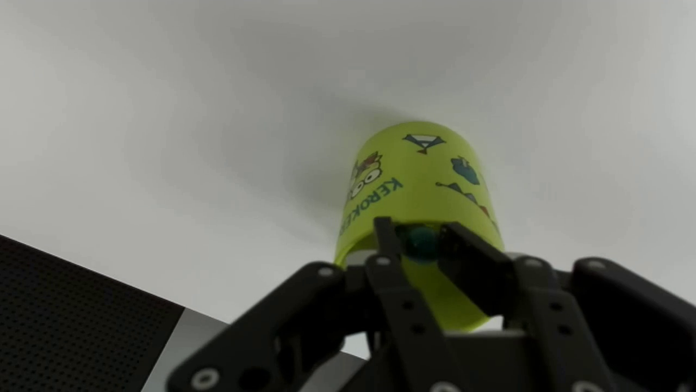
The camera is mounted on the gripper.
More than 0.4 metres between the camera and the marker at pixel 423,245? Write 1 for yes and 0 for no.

0

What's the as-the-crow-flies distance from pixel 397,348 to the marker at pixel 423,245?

around 0.099 metres

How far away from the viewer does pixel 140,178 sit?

around 0.291 metres

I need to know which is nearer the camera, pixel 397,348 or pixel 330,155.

pixel 397,348

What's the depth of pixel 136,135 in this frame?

around 0.269 metres

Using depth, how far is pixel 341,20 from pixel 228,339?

around 0.174 metres

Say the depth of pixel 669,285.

around 0.299 metres

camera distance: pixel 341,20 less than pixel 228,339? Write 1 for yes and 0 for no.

0

